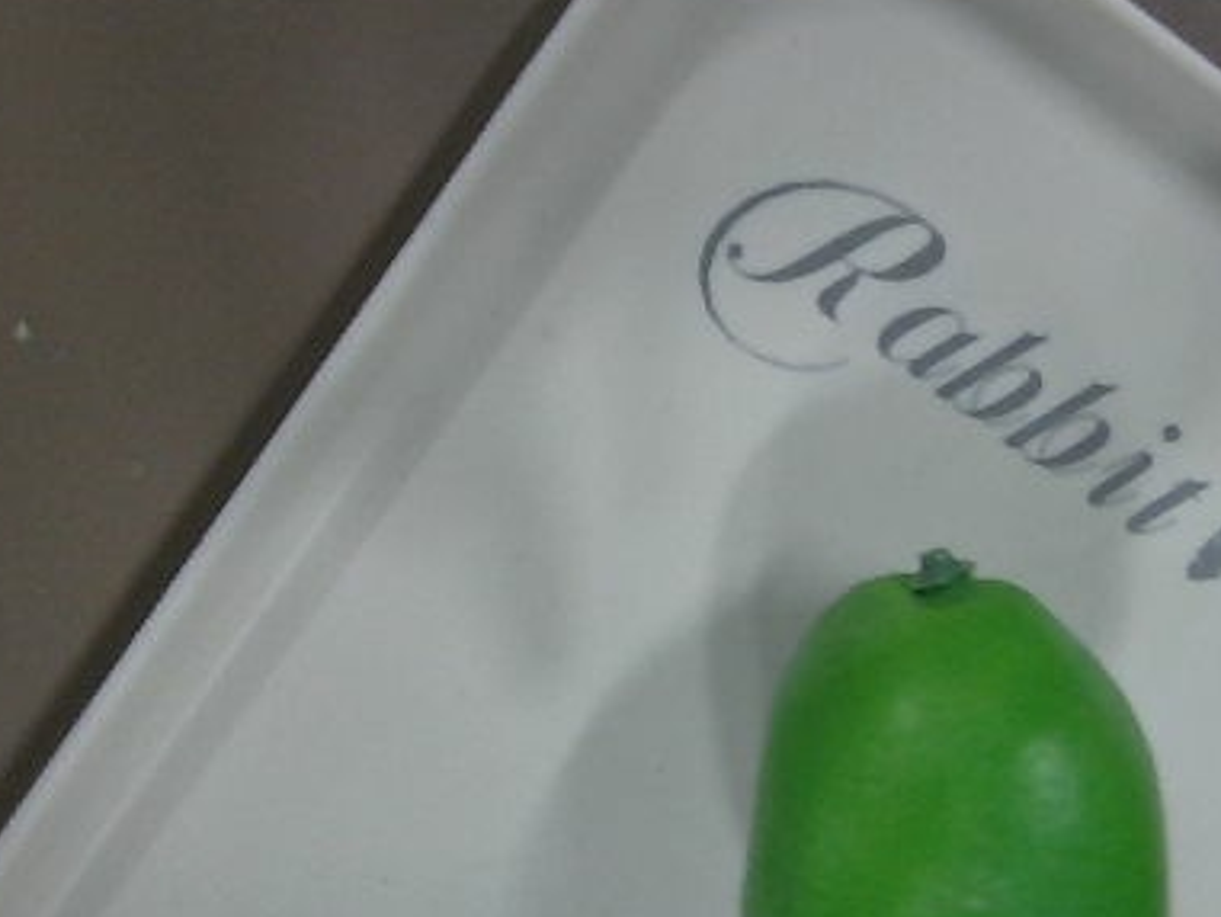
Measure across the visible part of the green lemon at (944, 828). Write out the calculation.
Physical size: about 4.4 cm
Endpoints: (754, 828), (1161, 828)
Size in pixels = 1161 - 754 = 407 px
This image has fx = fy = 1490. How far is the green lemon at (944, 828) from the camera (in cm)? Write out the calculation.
Distance from the camera = focal length * physical size / size in pixels = 1490 * 4.4 / 407 = 16.1 cm
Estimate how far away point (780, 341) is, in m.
0.199
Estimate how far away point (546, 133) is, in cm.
18.7
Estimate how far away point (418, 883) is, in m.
0.205
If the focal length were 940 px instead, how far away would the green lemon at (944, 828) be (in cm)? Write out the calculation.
Distance from the camera = focal length * physical size / size in pixels = 940 * 4.4 / 407 = 10.2 cm
